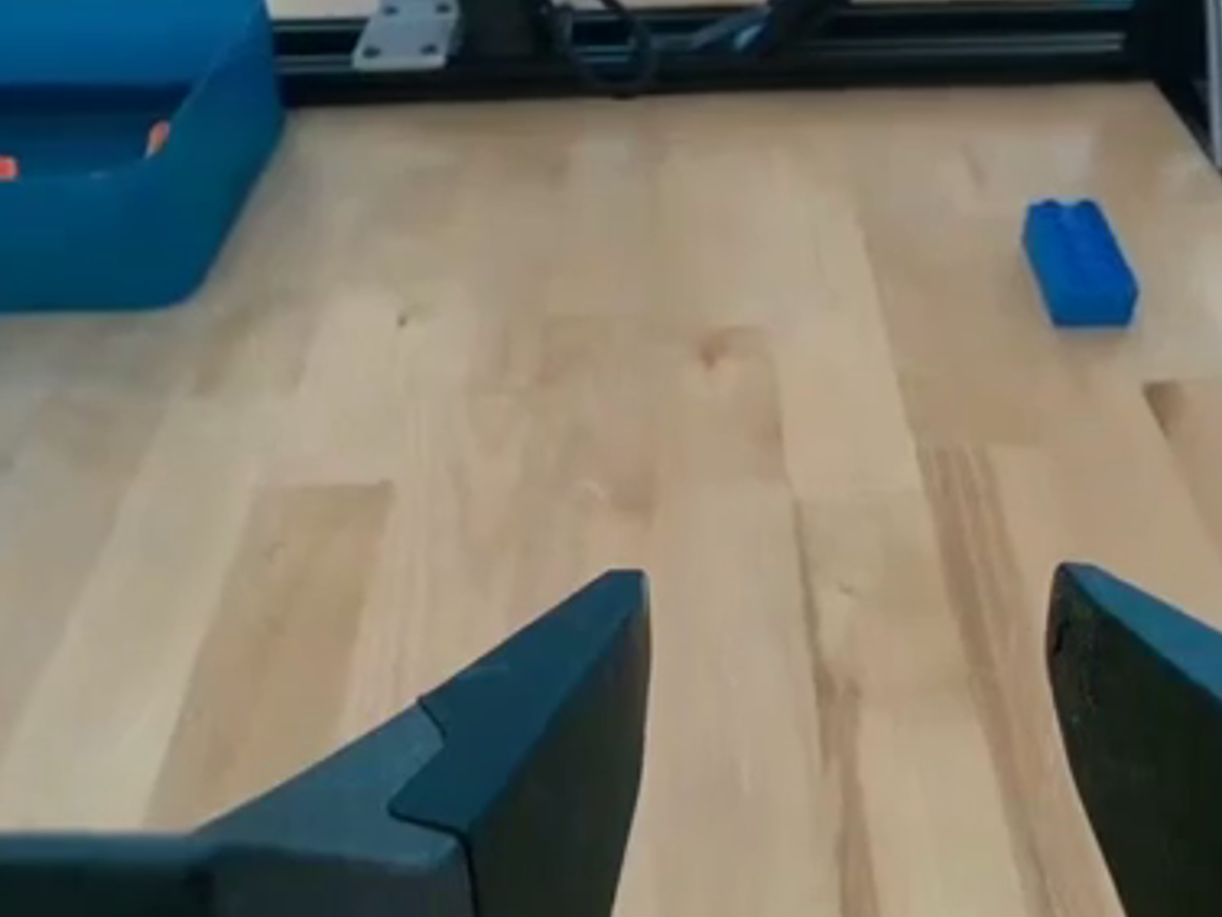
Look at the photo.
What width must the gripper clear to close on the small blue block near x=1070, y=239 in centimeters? 3.8
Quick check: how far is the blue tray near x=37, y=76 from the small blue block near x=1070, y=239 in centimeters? 51.8
